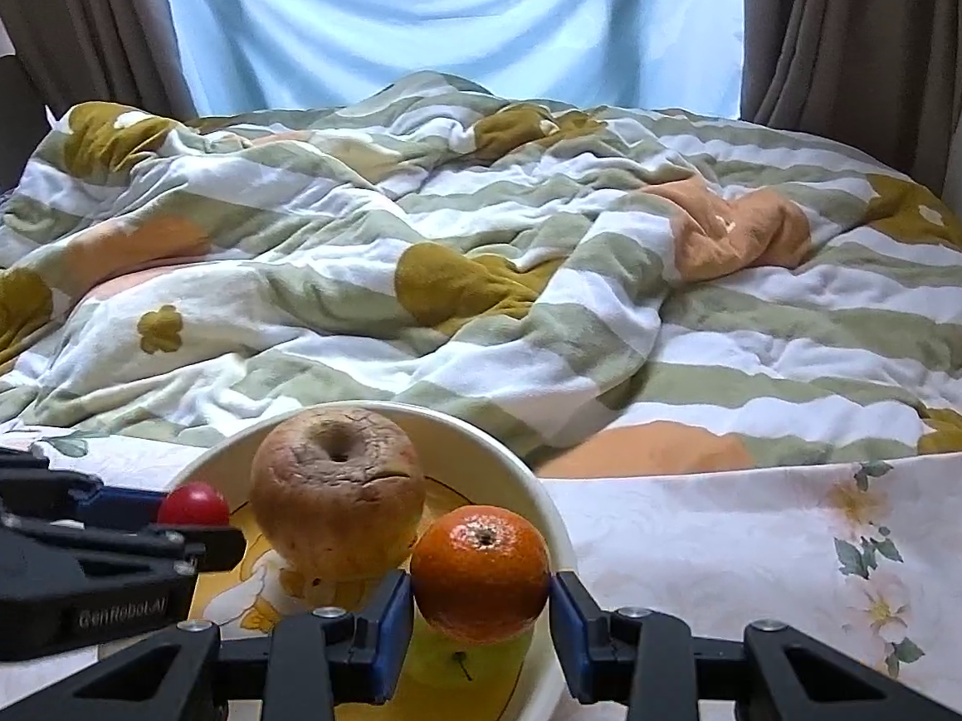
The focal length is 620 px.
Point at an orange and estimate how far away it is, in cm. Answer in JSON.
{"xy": [479, 567], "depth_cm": 13.2}
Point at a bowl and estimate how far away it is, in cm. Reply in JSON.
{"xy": [502, 713], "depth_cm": 20.4}
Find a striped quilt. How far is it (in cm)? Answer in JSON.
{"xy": [617, 289], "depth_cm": 58.4}
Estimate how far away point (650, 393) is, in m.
0.556
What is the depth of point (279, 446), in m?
0.226
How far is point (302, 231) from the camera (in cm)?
75.7
